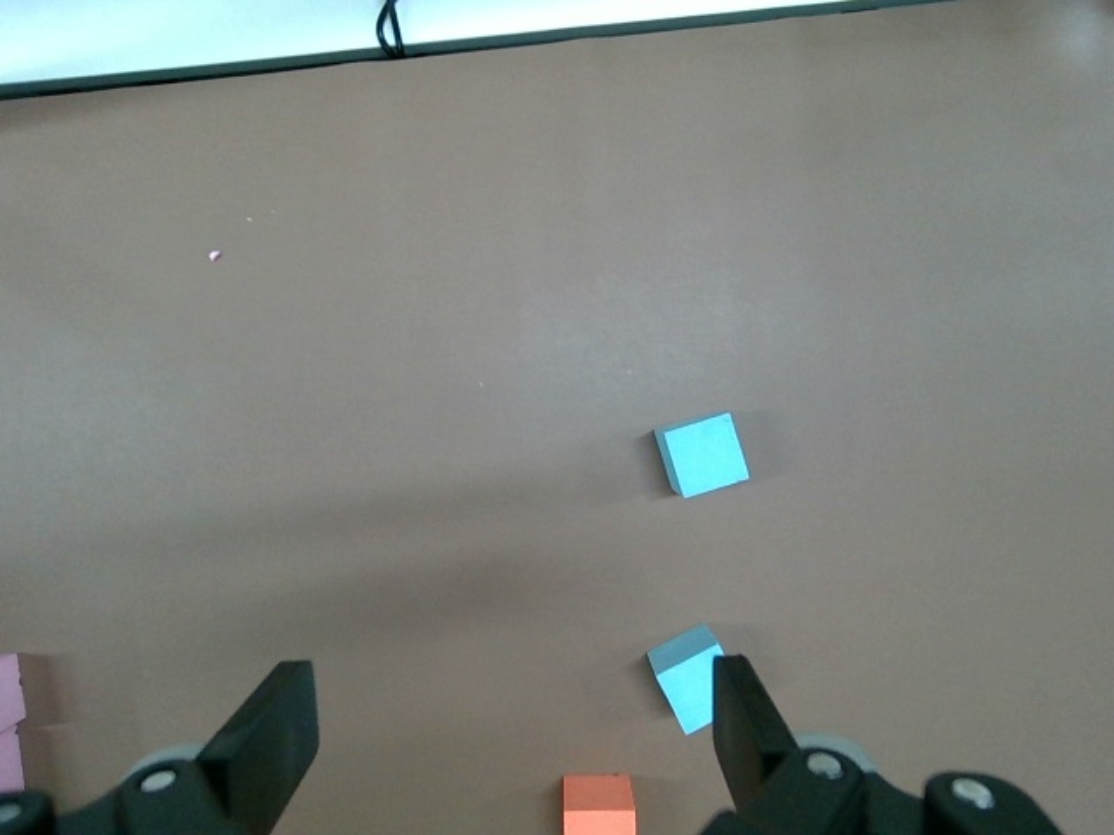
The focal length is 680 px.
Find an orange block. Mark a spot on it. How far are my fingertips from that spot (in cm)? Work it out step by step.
Where the fingertips would meet: pixel (516, 665), depth ~ 16.4 cm
Orange block: pixel (597, 799), depth ~ 59.2 cm
Ahead = object depth - fingertip depth = 59.2 - 16.4 = 42.8 cm
Right of the fingertips ~ 4.4 cm
Down from the fingertips ~ 27.6 cm
Distance = sqrt(ahead**2 + right**2 + down**2) = sqrt(42.8**2 + 4.4**2 + 27.6**2) = 51.1 cm
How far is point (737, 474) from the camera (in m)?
0.565
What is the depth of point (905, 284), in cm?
62.4
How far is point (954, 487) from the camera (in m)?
0.628
